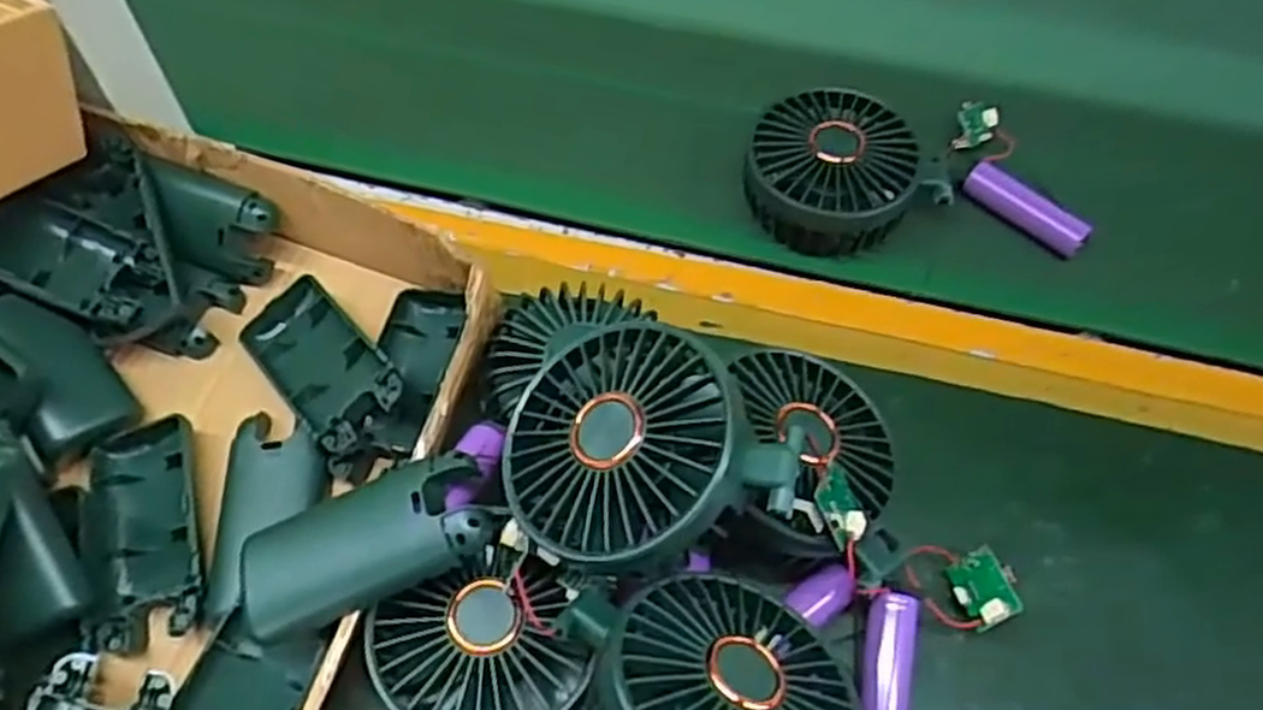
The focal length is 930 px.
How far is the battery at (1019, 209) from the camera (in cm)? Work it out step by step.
Opposite edges: (969, 173), (1083, 245)
Real size ≈ 7.1 cm
Size in pixels = √((1083 - 969)² + (245 - 173)²) = 135 px
Distance from the camera = focal length × real size / size in pixels = 930 × 7.1 / 135 = 48.9 cm
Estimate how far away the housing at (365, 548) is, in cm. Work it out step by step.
Opposite edges: (242, 629), (489, 516)
Real size ≈ 9.8 cm
Size in pixels = √((489 - 242)² + (629 - 516)²) = 272 px
Distance from the camera = focal length × real size / size in pixels = 930 × 9.8 / 272 = 33.5 cm
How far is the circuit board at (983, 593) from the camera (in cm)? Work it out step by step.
Opposite edges: (966, 553), (1002, 622)
Real size ≈ 3.1 cm
Size in pixels = √((1002 - 966)² + (622 - 553)²) = 78 px
Distance from the camera = focal length × real size / size in pixels = 930 × 3.1 / 78 = 37.0 cm
